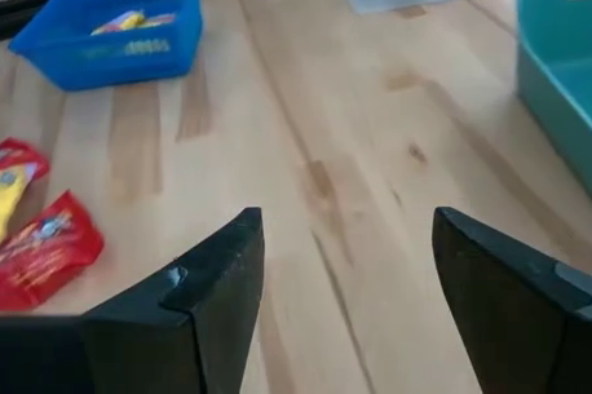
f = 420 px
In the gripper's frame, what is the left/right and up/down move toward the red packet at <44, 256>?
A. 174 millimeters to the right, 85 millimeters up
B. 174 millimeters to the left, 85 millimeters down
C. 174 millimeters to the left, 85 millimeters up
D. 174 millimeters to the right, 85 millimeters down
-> B.
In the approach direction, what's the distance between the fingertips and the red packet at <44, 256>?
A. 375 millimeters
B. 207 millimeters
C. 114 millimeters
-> C.
